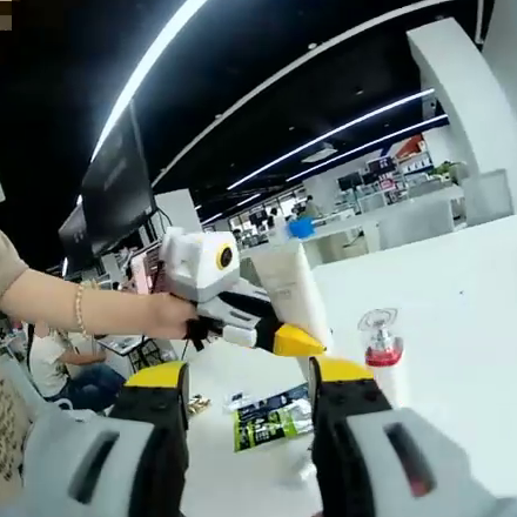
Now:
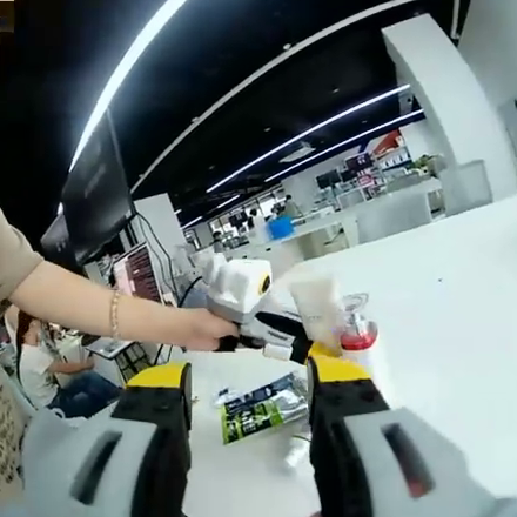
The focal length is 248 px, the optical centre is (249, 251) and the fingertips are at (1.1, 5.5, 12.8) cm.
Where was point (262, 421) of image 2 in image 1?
[276, 429]
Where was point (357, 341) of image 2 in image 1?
[383, 357]
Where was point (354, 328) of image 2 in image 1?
[381, 344]
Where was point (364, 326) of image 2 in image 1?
[391, 342]
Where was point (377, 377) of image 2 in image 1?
[400, 394]
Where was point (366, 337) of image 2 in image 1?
[392, 354]
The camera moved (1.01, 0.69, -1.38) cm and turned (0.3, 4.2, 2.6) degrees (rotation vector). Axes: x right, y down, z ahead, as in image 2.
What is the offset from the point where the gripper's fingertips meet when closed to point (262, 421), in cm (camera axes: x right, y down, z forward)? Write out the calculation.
Same point in image 1: (276, 429)
Lens distortion: too large to triangulate
Estimated depth ≈ 30.8 cm
Right of the camera ≈ 2.0 cm
Down from the camera ≈ 25.5 cm
From the fingertips = (right, down, depth) - fingertips = (2.0, 25.5, 30.8) - (1.1, 5.5, 12.8) = (0.9, 20.0, 18.0) cm
If I closed now, would that point be between the fingertips? no
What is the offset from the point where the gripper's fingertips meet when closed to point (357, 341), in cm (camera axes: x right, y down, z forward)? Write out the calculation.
Same point in image 1: (383, 357)
Lens distortion: too large to triangulate
Estimated depth ≈ 22.2 cm
Right of the camera ≈ 11.0 cm
Down from the camera ≈ 9.1 cm
From the fingertips = (right, down, depth) - fingertips = (11.0, 9.1, 22.2) - (1.1, 5.5, 12.8) = (9.9, 3.6, 9.4) cm
If I closed now, would that point be between the fingertips? no
